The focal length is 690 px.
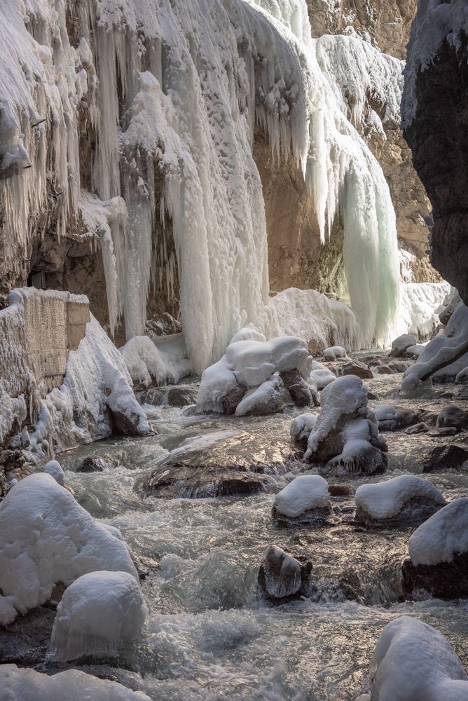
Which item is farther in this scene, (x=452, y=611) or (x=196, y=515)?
(x=196, y=515)

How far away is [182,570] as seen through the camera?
462 centimetres

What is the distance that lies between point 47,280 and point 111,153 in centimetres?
261

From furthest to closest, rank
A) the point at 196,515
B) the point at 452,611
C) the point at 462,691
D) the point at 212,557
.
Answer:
the point at 196,515
the point at 212,557
the point at 452,611
the point at 462,691

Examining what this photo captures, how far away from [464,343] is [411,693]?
1088 cm

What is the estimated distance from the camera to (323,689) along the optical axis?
126 inches

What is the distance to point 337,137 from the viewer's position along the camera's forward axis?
66.2ft

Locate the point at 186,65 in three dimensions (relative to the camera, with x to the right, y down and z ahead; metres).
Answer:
(-0.94, -5.66, 13.74)

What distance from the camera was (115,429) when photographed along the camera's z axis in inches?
359

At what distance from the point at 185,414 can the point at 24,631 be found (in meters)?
7.02

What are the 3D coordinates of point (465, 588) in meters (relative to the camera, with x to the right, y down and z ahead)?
(1.37, 1.40, 4.08)

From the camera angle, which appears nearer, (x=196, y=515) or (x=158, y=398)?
(x=196, y=515)

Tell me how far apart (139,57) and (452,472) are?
387 inches

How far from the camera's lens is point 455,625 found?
12.2ft

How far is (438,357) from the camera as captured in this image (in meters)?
12.6

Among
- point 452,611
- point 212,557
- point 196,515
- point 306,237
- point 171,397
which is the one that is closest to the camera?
point 452,611

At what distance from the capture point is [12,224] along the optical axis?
6930 millimetres

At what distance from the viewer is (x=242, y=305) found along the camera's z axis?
1520 cm

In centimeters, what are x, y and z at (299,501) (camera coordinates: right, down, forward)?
(53, 122, 561)

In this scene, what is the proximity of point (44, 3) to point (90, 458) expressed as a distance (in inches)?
258

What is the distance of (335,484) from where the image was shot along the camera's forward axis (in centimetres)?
639

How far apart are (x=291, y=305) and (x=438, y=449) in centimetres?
1105
